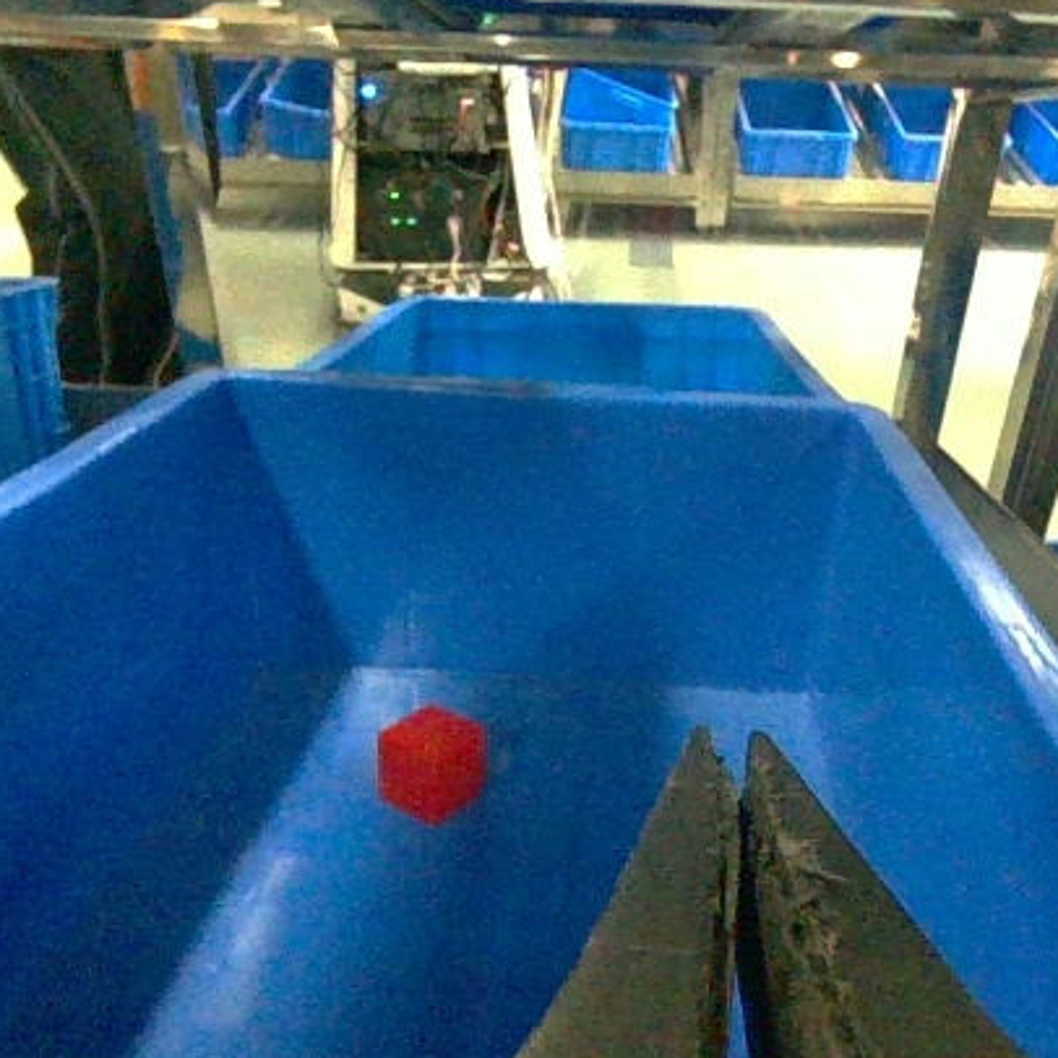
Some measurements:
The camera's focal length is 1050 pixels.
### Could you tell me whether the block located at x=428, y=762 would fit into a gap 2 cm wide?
no

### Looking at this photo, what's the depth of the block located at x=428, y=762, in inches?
18.3 in

